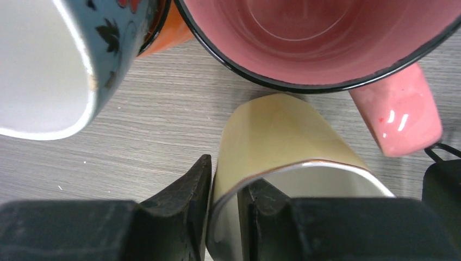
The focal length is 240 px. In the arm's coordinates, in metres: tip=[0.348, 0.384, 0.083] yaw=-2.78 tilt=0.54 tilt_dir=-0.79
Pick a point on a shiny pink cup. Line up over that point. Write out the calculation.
Shiny pink cup: pixel (326, 38)
Going straight down, the gripper lands at: (242, 126)
Error right in the image ≈ 0.058 m
Error up in the image ≈ 0.073 m
Image right, in the arm's axes = (cos(yaw), sin(yaw)) = (cos(-2.78), sin(-2.78)) = (-0.935, -0.354)
Image up, in the arm's axes = (-sin(yaw), cos(yaw)) = (0.354, -0.935)
Move = error right × image right + error up × image up = 0.058 × (-0.935, -0.354) + 0.073 × (0.354, -0.935) = (-0.028, -0.089) m
Target = tip + move = (0.348, 0.384) + (-0.028, -0.089) = (0.320, 0.295) m
Length of the move = √((-0.028)² + (-0.089)²) = 0.093 m
Lined up before moving (within 0.02 m)? 0.093 ≥ 0.02, so no
